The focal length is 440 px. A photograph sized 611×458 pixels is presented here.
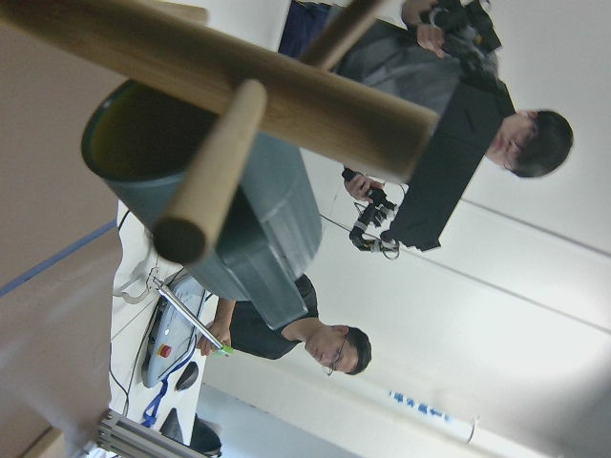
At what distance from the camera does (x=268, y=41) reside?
1008mm

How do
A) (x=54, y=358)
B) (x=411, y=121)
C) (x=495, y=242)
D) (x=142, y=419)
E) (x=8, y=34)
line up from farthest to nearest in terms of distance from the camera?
(x=495, y=242)
(x=142, y=419)
(x=54, y=358)
(x=8, y=34)
(x=411, y=121)

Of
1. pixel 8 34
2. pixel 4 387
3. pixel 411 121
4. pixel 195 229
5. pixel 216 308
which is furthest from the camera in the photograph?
pixel 216 308

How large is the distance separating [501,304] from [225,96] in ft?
8.645

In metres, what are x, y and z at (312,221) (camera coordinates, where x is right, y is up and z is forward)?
(0.003, 0.004, 0.194)

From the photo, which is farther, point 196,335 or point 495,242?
point 495,242

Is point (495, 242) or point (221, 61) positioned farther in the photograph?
point (495, 242)

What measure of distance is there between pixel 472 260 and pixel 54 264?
228.2cm

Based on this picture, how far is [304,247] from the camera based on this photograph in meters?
0.194

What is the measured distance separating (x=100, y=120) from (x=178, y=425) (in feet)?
5.340

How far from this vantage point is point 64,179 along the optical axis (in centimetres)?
42.3

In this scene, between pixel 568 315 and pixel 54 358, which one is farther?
pixel 568 315

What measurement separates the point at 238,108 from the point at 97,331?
1.883 ft

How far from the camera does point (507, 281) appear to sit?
2421mm

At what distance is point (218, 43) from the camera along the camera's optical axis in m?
0.134

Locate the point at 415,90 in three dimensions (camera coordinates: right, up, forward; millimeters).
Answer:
(319, 412, 1292)

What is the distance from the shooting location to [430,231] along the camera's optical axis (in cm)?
104.8

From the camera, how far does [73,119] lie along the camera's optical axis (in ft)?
1.317

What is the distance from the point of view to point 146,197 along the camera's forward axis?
15.2 cm

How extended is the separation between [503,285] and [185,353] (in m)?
1.841

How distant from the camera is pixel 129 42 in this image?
13.7 centimetres

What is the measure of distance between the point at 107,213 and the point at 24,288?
120 mm

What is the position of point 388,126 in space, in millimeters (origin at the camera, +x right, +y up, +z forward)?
(23, 30, 126)
